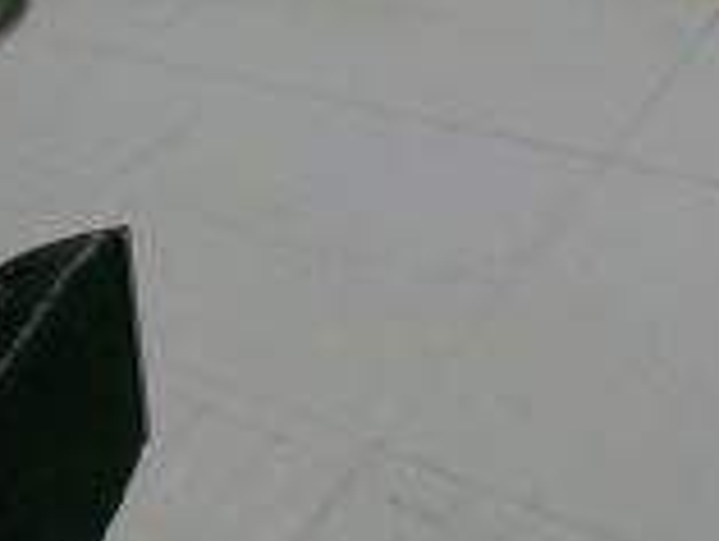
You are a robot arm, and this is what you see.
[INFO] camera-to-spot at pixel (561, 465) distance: 202 millimetres
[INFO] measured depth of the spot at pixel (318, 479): 205 millimetres
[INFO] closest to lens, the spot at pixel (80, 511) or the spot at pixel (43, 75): the spot at pixel (80, 511)
